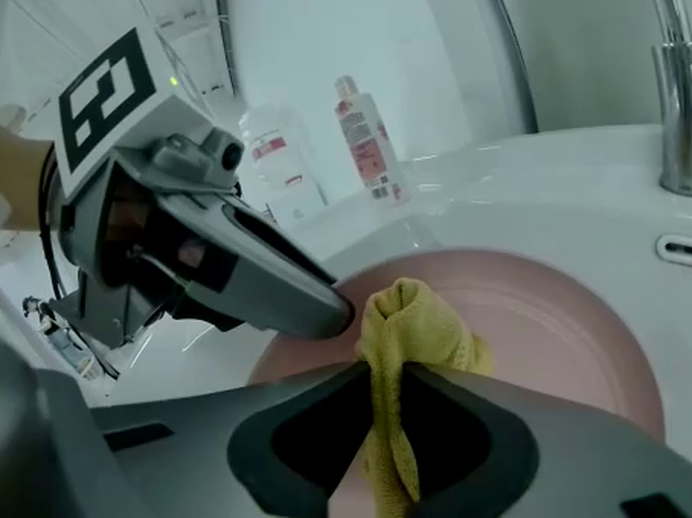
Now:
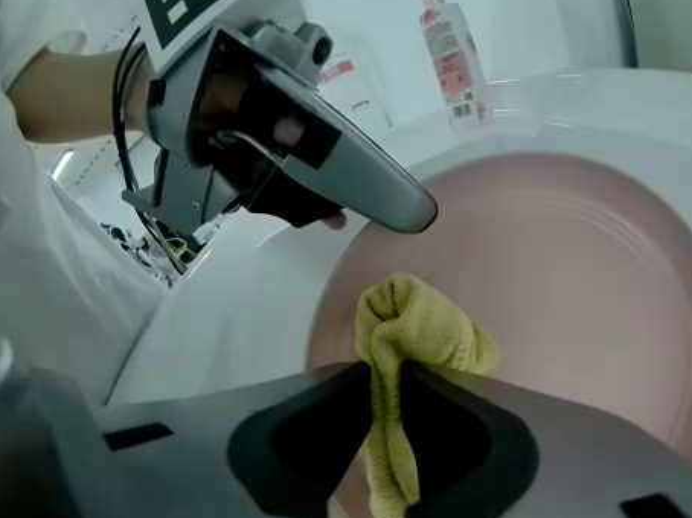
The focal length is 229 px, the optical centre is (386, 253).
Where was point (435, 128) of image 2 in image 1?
[356, 210]
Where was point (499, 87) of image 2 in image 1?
[413, 165]
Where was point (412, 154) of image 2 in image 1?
[333, 243]
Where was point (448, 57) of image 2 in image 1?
[363, 145]
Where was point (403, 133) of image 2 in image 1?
[328, 216]
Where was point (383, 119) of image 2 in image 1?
[315, 193]
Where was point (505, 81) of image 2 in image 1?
[418, 159]
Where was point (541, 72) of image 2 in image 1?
[449, 148]
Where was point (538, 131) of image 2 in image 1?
[447, 210]
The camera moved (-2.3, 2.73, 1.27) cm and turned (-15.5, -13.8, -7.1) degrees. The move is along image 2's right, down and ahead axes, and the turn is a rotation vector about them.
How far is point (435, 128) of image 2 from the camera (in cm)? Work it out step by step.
Same point in image 1: (356, 210)
Lens distortion: too large to triangulate
Estimated depth ≈ 35.6 cm
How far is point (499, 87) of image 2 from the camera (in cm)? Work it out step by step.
Same point in image 1: (413, 165)
Lens distortion: too large to triangulate
Estimated depth ≈ 30.5 cm
